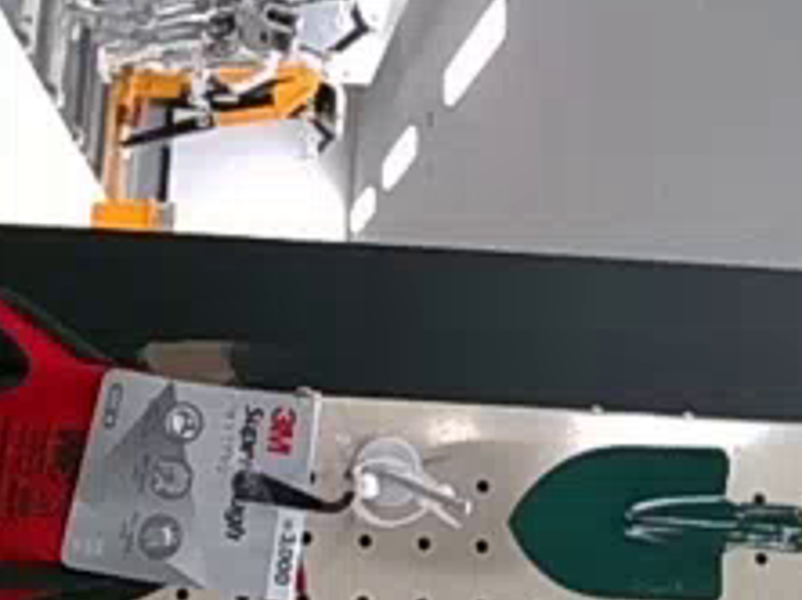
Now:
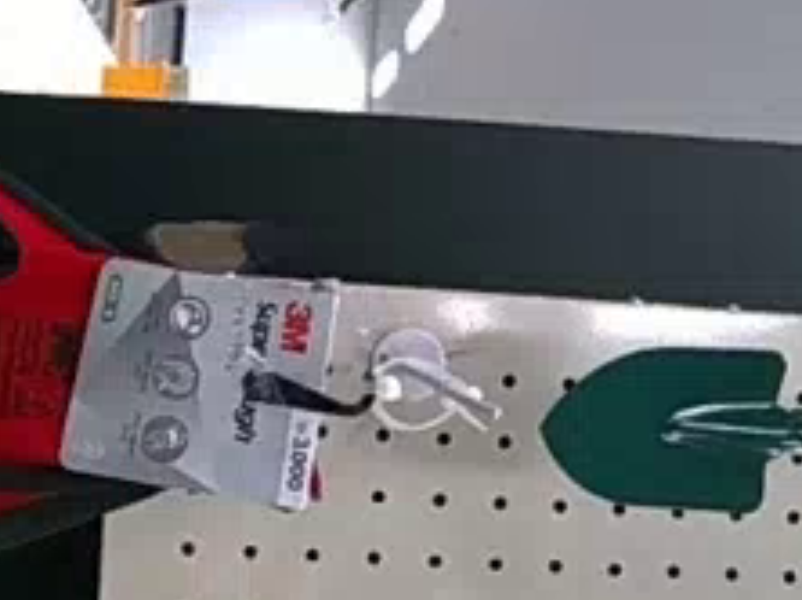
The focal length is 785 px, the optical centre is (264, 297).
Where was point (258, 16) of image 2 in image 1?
[240, 155]
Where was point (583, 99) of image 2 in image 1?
[552, 230]
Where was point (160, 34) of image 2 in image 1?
[147, 172]
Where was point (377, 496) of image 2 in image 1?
out of view
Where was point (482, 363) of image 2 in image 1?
[456, 468]
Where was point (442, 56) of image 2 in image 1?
[417, 191]
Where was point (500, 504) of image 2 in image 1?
out of view
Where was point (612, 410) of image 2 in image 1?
[572, 504]
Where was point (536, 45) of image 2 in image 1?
[505, 181]
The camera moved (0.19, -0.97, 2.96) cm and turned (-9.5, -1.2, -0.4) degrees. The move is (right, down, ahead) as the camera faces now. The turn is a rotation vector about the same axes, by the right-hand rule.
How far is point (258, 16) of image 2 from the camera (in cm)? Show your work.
Same point in image 1: (240, 155)
Lens distortion: small
With the camera's turn undone = (240, 155) rotated by (9.5, 1.2, 0.4) degrees = (257, 15)
Shift in x = 257 - 258 = -1 px, too small to triangulate
Depth ≈ 377.8 cm
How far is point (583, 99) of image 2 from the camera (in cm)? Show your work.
Same point in image 1: (552, 230)
Lens distortion: small
With the camera's turn undone = (552, 230) rotated by (9.5, 1.2, 0.4) degrees = (580, 97)
Shift in x = 580 - 583 = -3 px, too small to triangulate
Depth ≈ 280.9 cm
